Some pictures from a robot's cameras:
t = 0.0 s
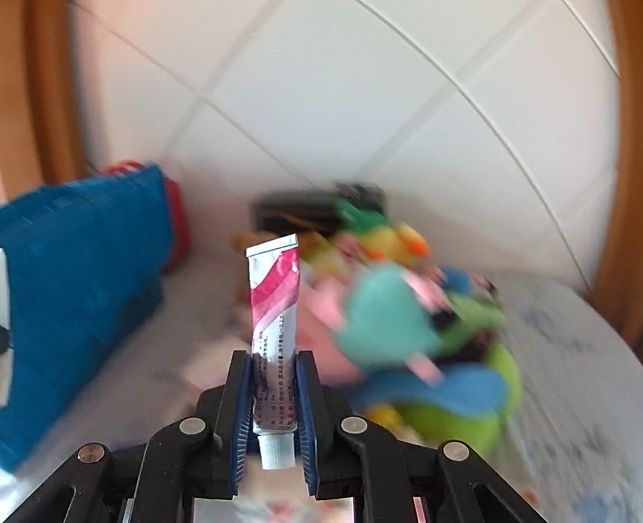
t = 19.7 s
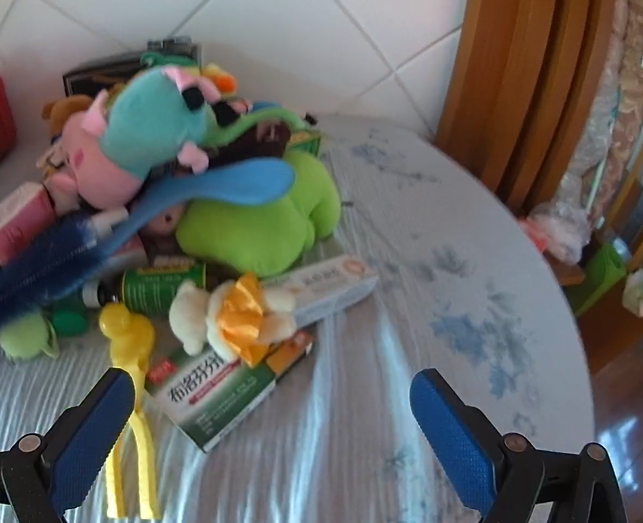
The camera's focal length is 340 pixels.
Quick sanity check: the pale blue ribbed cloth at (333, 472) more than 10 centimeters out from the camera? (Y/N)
Y

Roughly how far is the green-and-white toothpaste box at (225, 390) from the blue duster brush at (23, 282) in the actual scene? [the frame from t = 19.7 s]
20.1 centimeters

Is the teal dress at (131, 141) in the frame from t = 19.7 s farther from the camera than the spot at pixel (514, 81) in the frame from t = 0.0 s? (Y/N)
N

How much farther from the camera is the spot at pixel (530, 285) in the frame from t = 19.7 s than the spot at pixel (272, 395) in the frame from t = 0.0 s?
31.0 centimeters

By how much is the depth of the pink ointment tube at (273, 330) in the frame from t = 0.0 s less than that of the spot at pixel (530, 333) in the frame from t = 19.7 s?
23.4 centimeters

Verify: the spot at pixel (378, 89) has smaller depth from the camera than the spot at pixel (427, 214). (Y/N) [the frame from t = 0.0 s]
Y

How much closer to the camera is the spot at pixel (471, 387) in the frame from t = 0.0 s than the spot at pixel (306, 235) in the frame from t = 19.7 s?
6.5 centimeters

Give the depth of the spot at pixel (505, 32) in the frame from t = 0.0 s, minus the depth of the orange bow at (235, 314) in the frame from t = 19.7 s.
28.3 centimeters

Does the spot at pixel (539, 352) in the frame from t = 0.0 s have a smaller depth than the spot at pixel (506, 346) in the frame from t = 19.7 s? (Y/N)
N

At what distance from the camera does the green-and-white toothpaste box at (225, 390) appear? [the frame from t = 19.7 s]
24.0 centimeters

